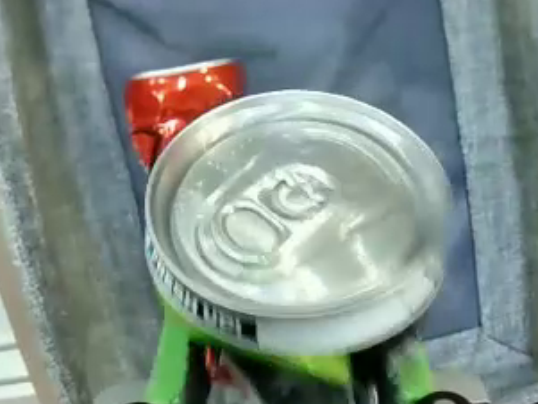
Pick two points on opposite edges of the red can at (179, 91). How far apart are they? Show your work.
Real span: about 4.6 cm
Edges: (130, 131), (220, 59)
Span in the image = sqrt((220 - 130)^2 + (131 - 59)^2) = 115 px
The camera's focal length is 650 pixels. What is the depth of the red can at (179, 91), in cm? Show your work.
Distance = focal length * real span / span in the image = 650 * 4.6 / 115 = 26.0 cm
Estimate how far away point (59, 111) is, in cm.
29.2
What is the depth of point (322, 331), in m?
0.114
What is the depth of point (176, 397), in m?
0.109
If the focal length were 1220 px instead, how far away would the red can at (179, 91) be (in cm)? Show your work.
Distance = focal length * real span / span in the image = 1220 * 4.6 / 115 = 48.8 cm
